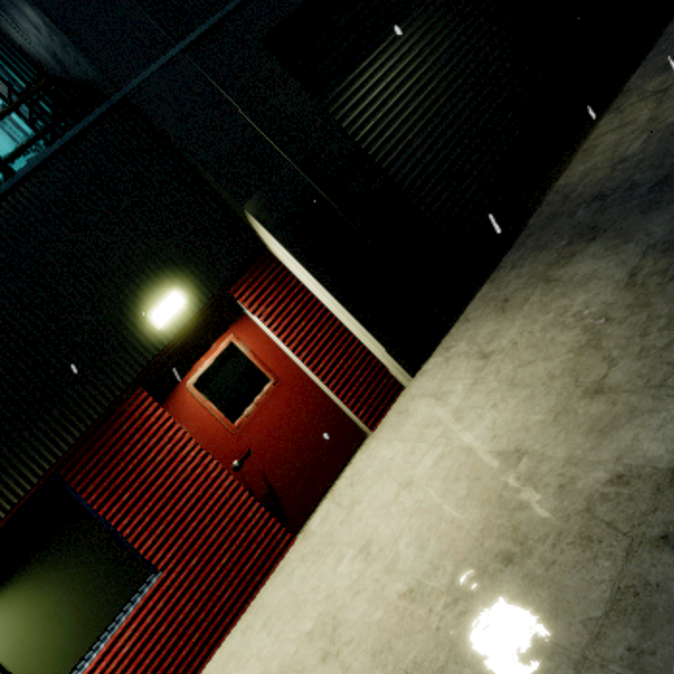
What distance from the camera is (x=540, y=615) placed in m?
4.25

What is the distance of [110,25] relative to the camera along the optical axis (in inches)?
259

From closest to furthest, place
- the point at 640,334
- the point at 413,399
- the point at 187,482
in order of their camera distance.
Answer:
the point at 640,334 → the point at 187,482 → the point at 413,399

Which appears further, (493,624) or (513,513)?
(513,513)

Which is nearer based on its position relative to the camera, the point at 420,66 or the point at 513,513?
the point at 513,513

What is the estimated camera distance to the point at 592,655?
3.84 meters

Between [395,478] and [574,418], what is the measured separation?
195 centimetres

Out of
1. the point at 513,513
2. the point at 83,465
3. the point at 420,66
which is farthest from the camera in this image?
the point at 420,66

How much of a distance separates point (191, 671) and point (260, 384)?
2958mm

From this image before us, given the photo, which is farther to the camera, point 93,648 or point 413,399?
point 413,399

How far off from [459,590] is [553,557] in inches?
29.5

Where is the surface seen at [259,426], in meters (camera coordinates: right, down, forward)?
(-0.97, 0.99, 7.33)

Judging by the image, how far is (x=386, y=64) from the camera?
898cm

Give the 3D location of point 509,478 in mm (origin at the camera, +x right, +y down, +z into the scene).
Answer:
(1281, 1047, 5345)

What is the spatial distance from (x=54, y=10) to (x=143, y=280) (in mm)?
3347

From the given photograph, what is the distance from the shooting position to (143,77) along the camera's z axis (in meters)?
6.66

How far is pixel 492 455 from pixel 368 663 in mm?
1893

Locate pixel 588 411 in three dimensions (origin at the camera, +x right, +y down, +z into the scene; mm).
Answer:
(1862, 505, 5255)

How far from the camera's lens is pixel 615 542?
4.24 meters

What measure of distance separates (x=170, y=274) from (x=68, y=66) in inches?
119

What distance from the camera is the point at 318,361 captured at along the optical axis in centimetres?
763

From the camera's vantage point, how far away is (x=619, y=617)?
3.88 metres

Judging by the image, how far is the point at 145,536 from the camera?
21.5ft
